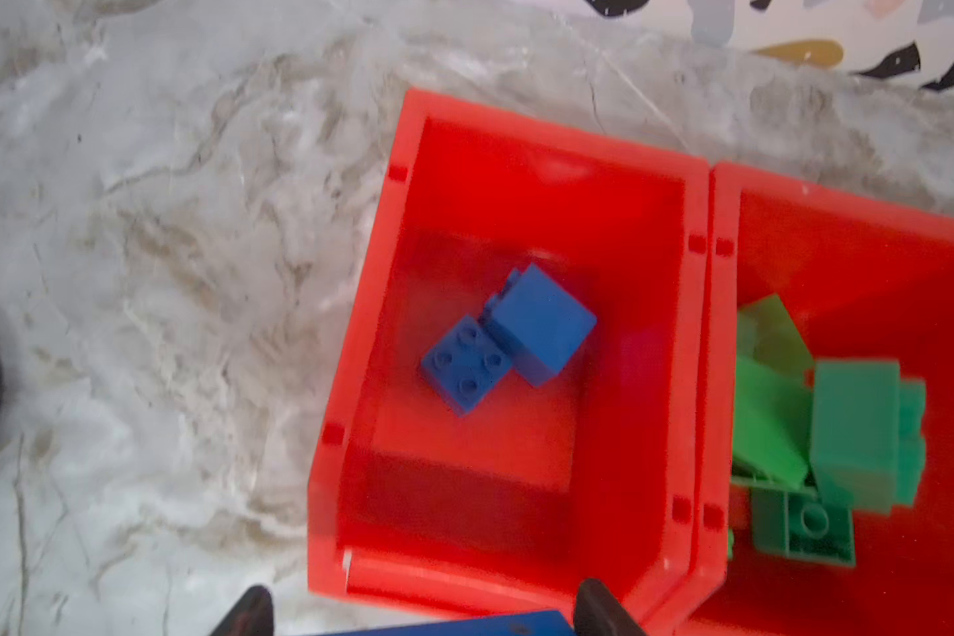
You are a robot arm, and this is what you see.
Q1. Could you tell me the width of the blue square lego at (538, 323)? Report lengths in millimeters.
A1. It measures about 40 millimeters.

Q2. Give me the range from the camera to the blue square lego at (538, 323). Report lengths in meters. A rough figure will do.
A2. Somewhere near 0.20 meters.

